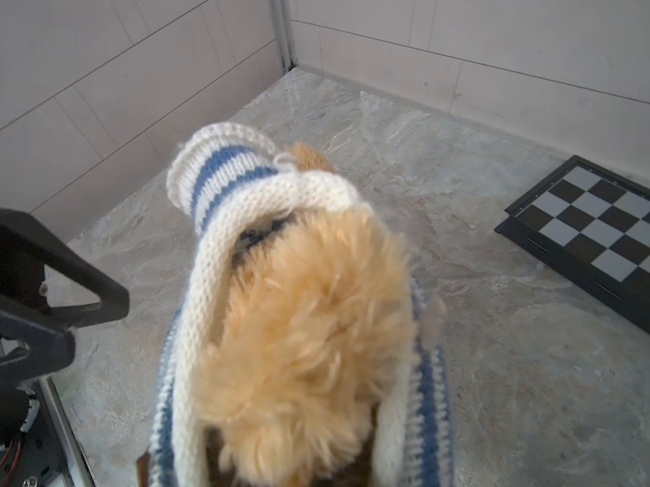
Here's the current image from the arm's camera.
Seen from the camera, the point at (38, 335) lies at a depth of 0.10 meters.
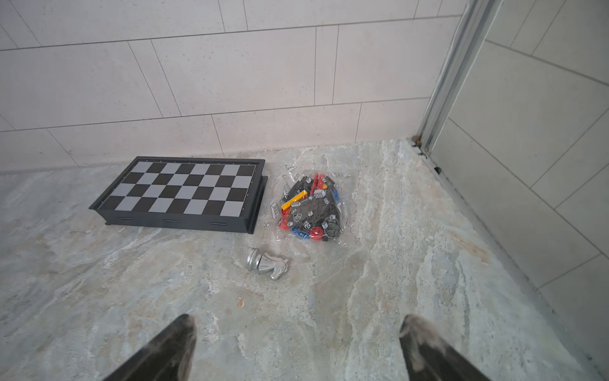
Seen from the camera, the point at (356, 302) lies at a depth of 0.26 meters.
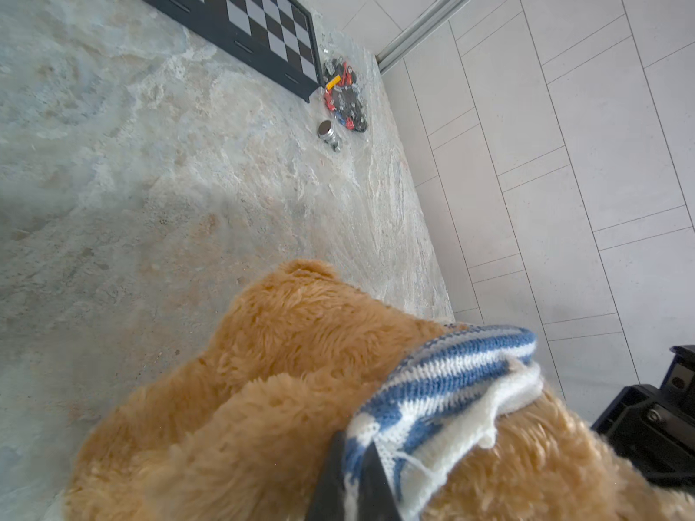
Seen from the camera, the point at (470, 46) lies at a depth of 0.69 meters.
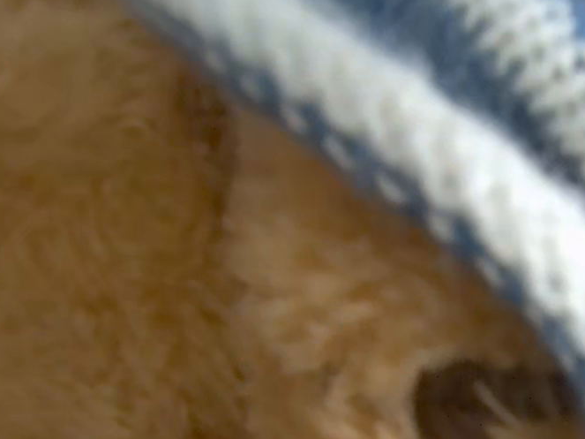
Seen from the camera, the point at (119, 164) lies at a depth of 0.08 meters.
